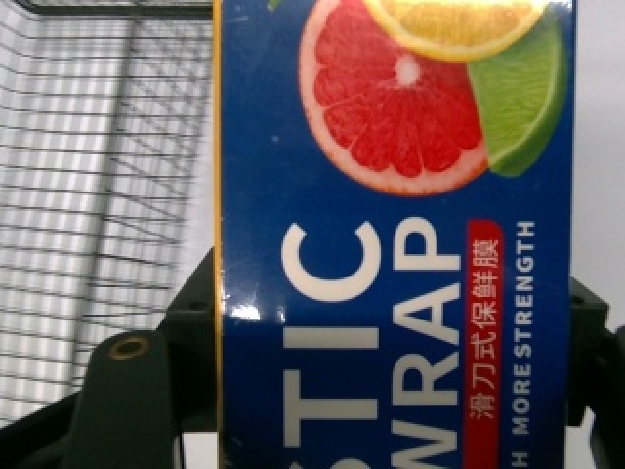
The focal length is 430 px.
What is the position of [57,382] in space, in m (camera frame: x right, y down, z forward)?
(-0.155, 0.090, 0.264)

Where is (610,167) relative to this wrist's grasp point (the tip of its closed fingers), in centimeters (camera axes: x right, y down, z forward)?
(14.3, -4.2, 10.3)

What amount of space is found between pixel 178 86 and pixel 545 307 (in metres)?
0.264

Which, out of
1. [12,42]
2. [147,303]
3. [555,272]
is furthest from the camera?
[12,42]

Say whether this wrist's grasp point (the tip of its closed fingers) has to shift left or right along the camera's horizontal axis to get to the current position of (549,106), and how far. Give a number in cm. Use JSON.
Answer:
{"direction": "right", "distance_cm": 1.9}

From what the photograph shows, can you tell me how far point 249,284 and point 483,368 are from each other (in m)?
0.036

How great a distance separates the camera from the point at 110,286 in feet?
0.867

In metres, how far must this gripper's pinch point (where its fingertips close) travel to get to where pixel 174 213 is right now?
0.179

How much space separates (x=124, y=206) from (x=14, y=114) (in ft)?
0.368

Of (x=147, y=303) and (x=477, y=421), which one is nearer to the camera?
(x=477, y=421)

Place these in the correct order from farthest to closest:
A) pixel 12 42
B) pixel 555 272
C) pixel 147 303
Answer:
1. pixel 12 42
2. pixel 147 303
3. pixel 555 272

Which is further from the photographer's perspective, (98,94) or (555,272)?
(98,94)

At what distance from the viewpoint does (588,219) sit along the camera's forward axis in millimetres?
214

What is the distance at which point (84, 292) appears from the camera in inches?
10.53

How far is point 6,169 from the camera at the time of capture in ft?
0.964

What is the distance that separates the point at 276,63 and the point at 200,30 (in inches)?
9.72

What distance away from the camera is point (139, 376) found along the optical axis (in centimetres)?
6.2

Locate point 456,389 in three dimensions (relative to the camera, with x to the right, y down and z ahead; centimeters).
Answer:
(2.1, 2.2, 6.0)

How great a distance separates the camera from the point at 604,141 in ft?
0.710

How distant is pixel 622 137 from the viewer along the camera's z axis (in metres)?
0.215

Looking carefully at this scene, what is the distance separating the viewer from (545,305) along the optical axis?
6.0 cm

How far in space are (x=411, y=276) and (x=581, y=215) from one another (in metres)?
0.200

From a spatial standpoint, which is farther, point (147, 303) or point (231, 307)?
point (147, 303)

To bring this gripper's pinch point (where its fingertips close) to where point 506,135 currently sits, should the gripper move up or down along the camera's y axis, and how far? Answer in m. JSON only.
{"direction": "up", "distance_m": 0.020}

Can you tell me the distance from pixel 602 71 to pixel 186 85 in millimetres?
241

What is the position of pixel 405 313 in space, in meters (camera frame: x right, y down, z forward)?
(0.013, 0.011, 0.060)

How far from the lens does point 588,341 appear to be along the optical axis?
7.0cm
